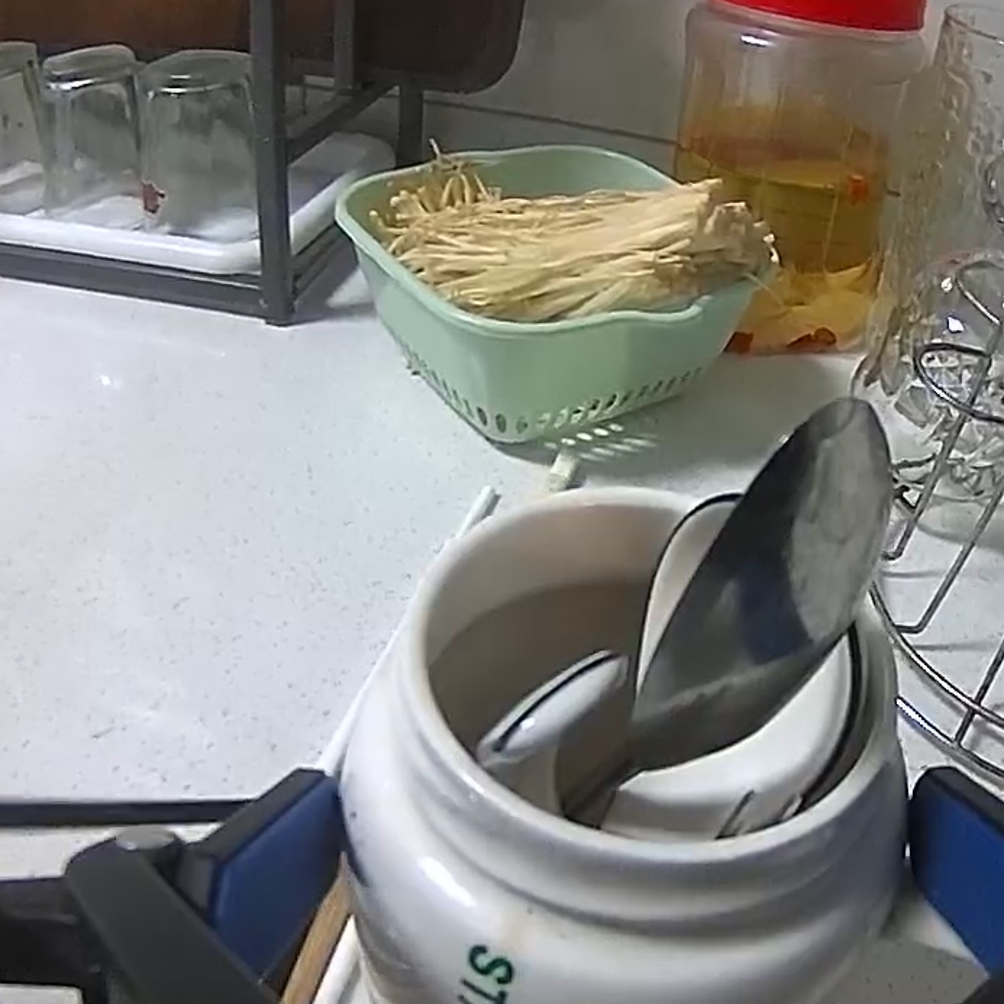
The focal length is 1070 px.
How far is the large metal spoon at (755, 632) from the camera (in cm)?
11.1
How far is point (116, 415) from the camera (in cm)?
37.3
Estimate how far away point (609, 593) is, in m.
0.15
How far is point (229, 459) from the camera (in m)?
0.36
